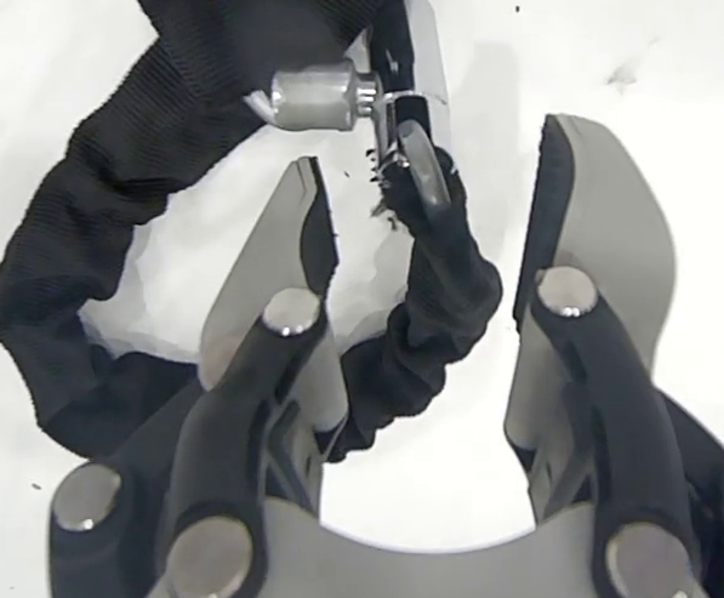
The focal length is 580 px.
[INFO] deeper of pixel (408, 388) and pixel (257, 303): Pixel (408, 388)
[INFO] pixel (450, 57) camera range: 157 millimeters
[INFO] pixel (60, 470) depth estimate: 249 millimeters
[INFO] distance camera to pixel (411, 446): 260 millimeters
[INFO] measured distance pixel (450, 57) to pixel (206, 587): 137 millimeters
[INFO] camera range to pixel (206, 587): 64 millimeters
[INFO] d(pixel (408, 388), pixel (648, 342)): 123 millimeters
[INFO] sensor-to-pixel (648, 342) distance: 84 millimeters
